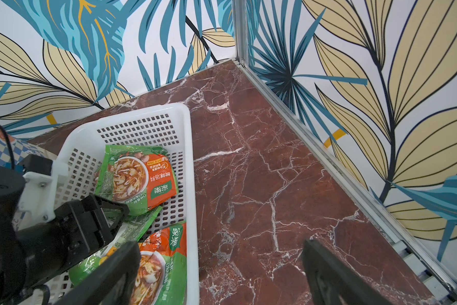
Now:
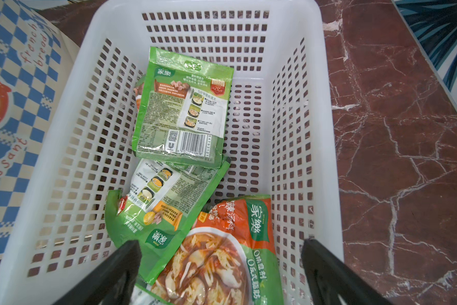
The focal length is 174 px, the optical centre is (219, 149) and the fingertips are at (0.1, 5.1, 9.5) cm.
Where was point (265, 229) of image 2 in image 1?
[179, 241]
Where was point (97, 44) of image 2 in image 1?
[68, 152]
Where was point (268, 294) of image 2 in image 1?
[172, 277]
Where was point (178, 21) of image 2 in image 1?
[119, 128]
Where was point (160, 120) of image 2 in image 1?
[112, 188]
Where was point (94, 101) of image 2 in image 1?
[64, 187]
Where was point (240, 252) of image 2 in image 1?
[161, 261]
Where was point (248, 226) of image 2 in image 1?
[168, 243]
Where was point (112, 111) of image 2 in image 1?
[77, 191]
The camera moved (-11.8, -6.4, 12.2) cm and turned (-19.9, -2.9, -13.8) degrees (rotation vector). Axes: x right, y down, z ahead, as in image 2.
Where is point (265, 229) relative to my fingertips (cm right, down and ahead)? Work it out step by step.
In image 1: (179, 241)
Lens distortion: small
With the camera's turn undone = (179, 241) rotated by (19.9, 2.9, 13.8) degrees = (180, 164)
Disparity in x = 180 - 265 = -85 px
Pixels from centre = 180 - 219 = -39 px
Depth = (focal length * move right - pixels from centre * move ahead) / disparity = (174 * (-11.8) - (-39) * 12.2) / (-85) = (-2053.2 - (-475.8)) / (-85) = -1577.4 / (-85) = 18.6 cm
Right of the camera ~ 4.8 cm
Down from the camera ~ 8.0 cm
From the fingertips = (right, down, depth) - fingertips = (4.8, 8.0, 18.6) - (0.1, 5.1, 9.5) = (4.7, 2.9, 9.1) cm
Is that point where the fingertips would close? no
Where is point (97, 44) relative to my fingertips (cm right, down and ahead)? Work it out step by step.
In image 1: (68, 152)
Lens distortion: small, but non-square pixels can throw off triangulation
Estimated depth ~ 20.9 cm
Right of the camera ~ -14.7 cm
Down from the camera ~ -11.8 cm
From the fingertips = (right, down, depth) - fingertips = (-14.7, -11.8, 20.9) - (0.1, 5.1, 9.5) = (-14.8, -16.9, 11.4) cm
Is that point where the fingertips would close? no
